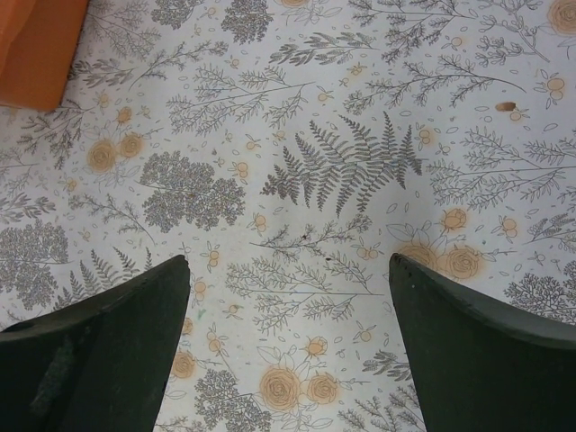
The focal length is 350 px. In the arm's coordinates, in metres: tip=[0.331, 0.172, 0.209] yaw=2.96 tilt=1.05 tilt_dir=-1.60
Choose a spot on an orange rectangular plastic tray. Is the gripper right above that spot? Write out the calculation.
Orange rectangular plastic tray: at (39, 29)
Spot straight below the gripper: (343, 271)
Offset right in the picture ≈ -0.302 m
Offset up in the picture ≈ 0.253 m
Picture right, in the arm's axes = (cos(yaw), sin(yaw)) = (cos(2.96), sin(2.96)) = (-0.984, 0.181)
Picture up, in the arm's axes = (-sin(yaw), cos(yaw)) = (-0.181, -0.984)
Move = offset right · picture right + offset up · picture up = -0.302 · (-0.984, 0.181) + 0.253 · (-0.181, -0.984) = (0.251, -0.304) m
New position = tip + move = (0.331, 0.172) + (0.251, -0.304) = (0.582, -0.132) m
Length of the move = √(0.251² + (-0.304)²) = 0.394 m
Lined up (within 0.02 m)? 0.394 ≥ 0.02, so no
